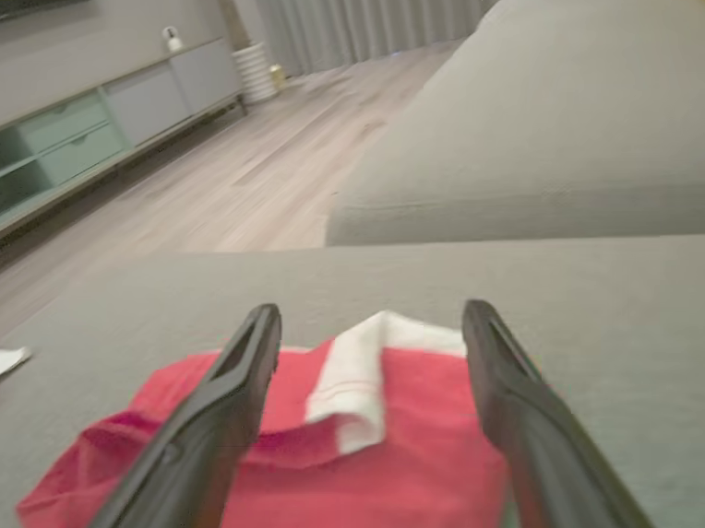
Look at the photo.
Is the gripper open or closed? It is open.
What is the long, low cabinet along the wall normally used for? It is normally used for storing household things and often sits beneath a television.
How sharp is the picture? Rather soft and blurry
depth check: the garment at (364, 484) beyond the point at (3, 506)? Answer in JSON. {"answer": false}
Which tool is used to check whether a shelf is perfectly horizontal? A spirit level
